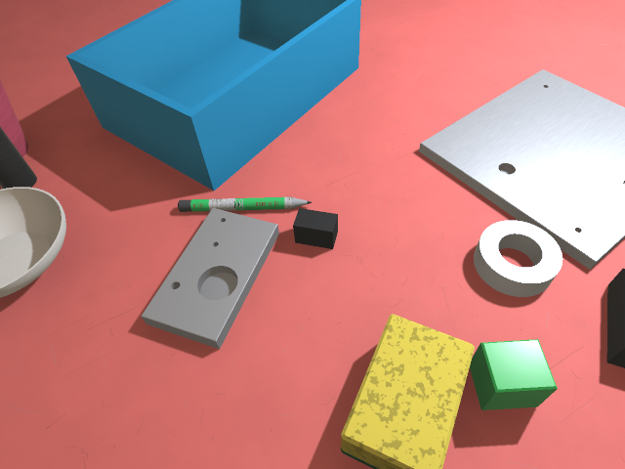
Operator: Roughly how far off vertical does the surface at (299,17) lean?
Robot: 0 deg
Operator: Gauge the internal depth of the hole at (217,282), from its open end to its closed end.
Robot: 9 mm
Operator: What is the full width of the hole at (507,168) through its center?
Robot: 15 mm
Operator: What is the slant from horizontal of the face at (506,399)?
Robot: 90 deg
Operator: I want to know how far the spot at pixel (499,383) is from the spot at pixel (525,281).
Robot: 92 mm
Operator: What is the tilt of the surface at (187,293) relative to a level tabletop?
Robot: 0 deg
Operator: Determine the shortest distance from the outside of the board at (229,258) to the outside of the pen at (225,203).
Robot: 4 mm
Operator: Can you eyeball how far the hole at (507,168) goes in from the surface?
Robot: 8 mm
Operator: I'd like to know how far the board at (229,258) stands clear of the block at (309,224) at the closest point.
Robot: 16 mm
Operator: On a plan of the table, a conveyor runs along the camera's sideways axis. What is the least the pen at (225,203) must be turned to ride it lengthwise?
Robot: 0 deg
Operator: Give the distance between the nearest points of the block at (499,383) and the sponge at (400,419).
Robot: 4 mm
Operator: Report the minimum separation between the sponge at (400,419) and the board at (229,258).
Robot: 105 mm
